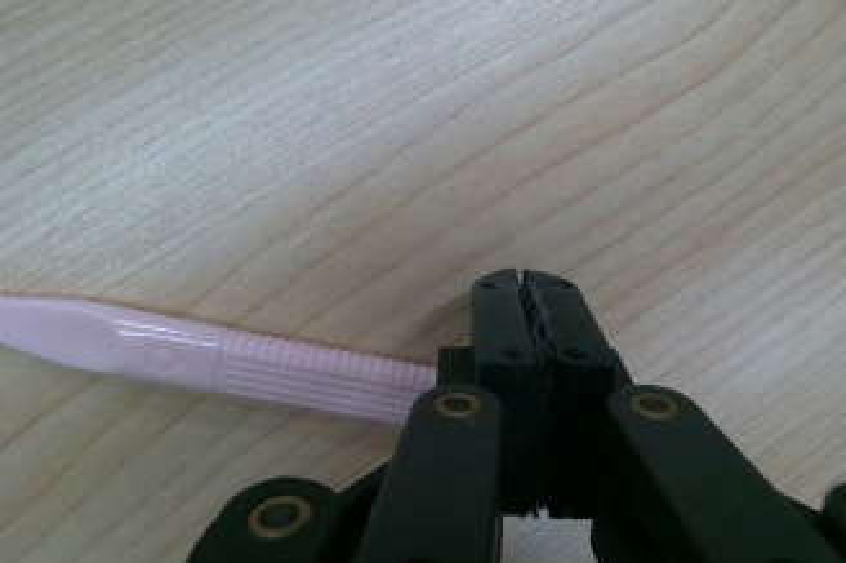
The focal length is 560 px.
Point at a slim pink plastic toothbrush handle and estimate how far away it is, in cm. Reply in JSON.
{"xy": [176, 355], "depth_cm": 10.3}
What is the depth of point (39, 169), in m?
0.095
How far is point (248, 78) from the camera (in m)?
0.098
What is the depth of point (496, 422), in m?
0.070
